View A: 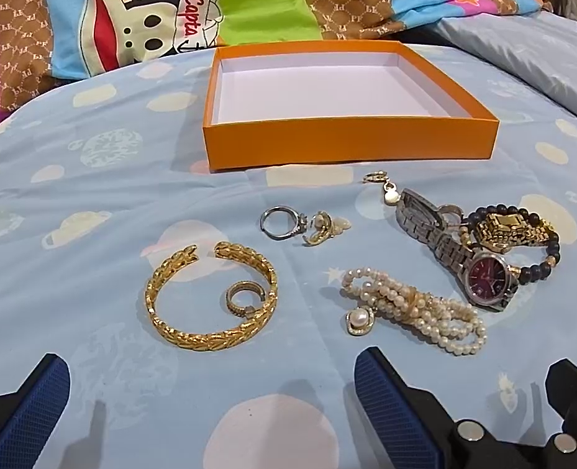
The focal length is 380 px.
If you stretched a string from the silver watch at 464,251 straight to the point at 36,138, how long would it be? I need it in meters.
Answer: Straight line: 0.360 meters.
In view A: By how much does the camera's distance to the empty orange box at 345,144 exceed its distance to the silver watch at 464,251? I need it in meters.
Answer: Depth difference is 0.067 meters.
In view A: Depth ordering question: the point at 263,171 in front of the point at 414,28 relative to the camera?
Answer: yes
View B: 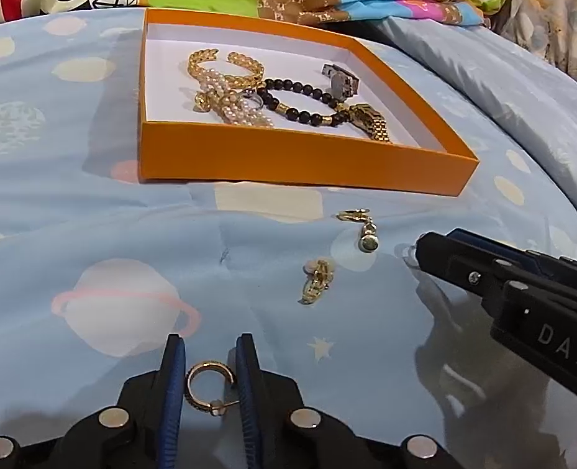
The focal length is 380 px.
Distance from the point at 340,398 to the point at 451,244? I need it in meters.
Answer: Best guess: 0.081 meters.
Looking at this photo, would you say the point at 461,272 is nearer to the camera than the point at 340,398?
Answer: no
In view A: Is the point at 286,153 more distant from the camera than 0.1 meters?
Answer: yes
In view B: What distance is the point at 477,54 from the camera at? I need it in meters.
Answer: It's 0.526 meters away.
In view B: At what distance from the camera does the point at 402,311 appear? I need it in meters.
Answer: About 0.165 meters from the camera.
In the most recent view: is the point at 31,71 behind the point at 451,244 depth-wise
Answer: yes
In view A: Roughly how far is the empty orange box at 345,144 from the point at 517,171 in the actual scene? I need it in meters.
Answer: That's roughly 0.136 meters.
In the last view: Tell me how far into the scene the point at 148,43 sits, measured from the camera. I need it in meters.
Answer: About 0.286 meters.
